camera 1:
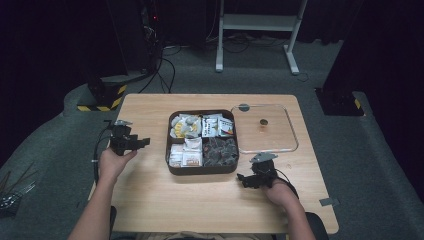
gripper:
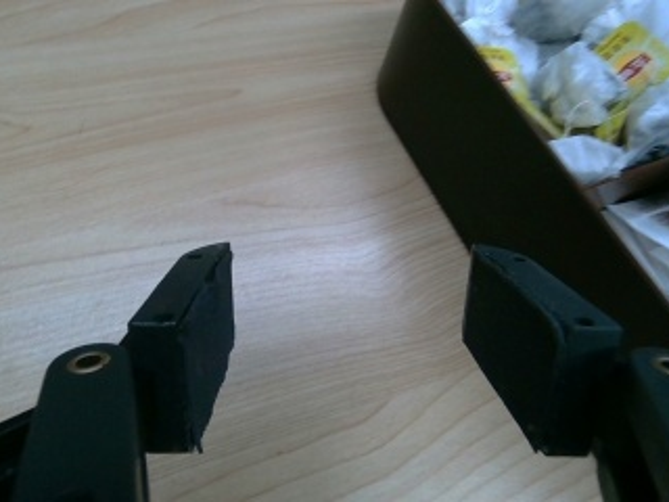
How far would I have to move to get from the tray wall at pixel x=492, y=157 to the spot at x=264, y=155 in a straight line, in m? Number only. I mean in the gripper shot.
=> 0.094
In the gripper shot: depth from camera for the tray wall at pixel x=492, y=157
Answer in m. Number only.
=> 0.170
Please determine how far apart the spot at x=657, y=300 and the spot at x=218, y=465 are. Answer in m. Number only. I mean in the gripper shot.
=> 0.139
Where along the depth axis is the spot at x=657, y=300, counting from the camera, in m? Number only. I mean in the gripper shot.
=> 0.132
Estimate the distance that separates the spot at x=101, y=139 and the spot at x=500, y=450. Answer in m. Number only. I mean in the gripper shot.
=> 0.198
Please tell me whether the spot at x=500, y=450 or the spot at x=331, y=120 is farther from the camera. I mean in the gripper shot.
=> spot at x=331, y=120
